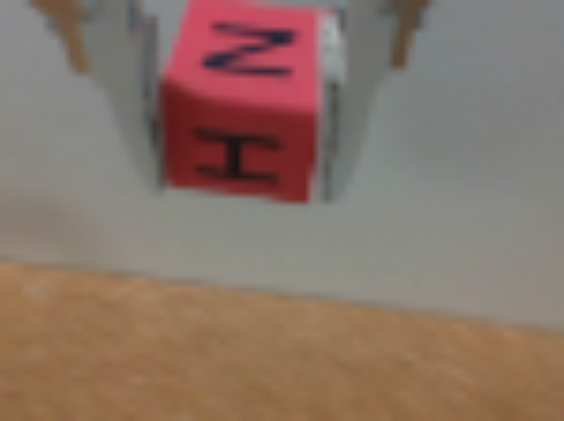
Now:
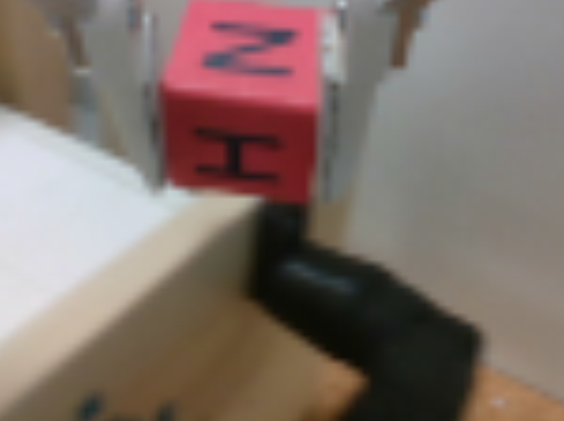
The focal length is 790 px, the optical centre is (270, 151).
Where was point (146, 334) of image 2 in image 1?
out of view
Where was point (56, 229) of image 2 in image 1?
out of view
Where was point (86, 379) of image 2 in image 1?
out of view
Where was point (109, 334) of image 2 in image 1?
out of view
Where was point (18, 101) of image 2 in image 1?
out of view
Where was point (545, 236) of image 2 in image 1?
[3, 136]
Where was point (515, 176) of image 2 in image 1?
out of view
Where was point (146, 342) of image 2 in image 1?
out of view
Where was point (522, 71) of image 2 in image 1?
out of view
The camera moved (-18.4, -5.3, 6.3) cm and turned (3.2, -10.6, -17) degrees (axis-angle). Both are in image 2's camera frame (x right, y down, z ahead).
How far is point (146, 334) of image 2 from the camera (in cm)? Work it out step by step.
In image 1: out of view, so can't triangulate
Depth by eye ≈ 21.3 cm
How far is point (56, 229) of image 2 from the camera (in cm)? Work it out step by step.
In image 1: out of view, so can't triangulate
Depth by eye ≈ 32.1 cm
